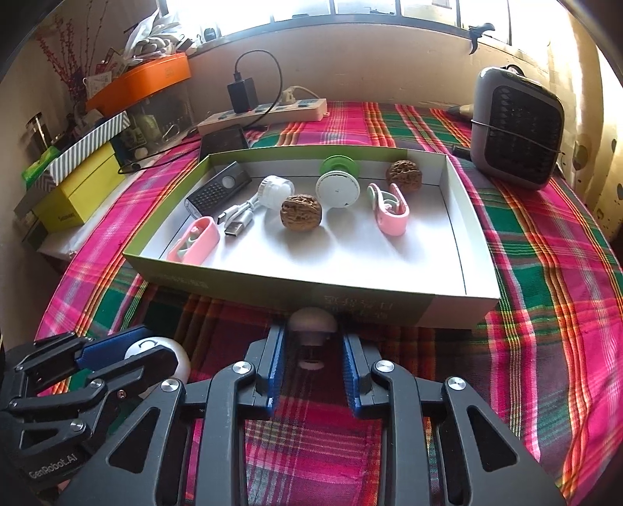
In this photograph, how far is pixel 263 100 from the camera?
479 mm

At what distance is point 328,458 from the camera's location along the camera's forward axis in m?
0.08

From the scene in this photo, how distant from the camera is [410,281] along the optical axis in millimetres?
140

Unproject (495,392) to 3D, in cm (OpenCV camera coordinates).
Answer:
(10.2, 7.3, 8.6)

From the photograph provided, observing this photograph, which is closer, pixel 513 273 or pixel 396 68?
pixel 513 273

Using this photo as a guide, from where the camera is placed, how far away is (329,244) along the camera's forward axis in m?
0.17

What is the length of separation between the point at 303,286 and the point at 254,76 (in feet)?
1.86

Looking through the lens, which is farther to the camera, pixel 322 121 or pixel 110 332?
pixel 322 121

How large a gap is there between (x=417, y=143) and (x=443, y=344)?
0.26 metres

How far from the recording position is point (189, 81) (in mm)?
428

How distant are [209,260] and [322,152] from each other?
13.6 centimetres

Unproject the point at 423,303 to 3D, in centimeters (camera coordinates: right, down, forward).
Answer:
(5.2, 1.9, 10.0)

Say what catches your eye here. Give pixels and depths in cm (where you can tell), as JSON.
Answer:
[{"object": "grey fan heater", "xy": [514, 129]}, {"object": "green spool", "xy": [338, 166], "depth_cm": 18.6}, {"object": "shallow green box", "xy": [448, 308], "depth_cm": 9.9}, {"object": "USB cable", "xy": [238, 218]}, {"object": "power strip", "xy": [295, 114], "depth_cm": 35.0}, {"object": "black light", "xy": [218, 191], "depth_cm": 19.9}]

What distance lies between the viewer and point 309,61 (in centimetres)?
39.4

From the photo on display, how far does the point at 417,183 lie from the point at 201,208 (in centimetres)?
18.5

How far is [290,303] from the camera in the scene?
12.5 centimetres

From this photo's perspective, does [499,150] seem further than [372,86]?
No

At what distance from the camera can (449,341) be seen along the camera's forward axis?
0.11 meters
